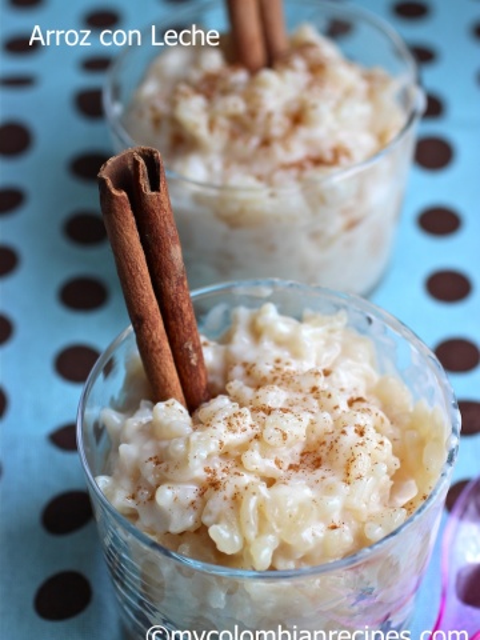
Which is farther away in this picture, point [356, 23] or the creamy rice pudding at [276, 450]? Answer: point [356, 23]
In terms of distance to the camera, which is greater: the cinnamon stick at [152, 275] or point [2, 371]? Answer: point [2, 371]
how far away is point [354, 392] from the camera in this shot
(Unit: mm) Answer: approximately 353 millimetres
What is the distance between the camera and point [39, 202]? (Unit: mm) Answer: approximately 482 millimetres
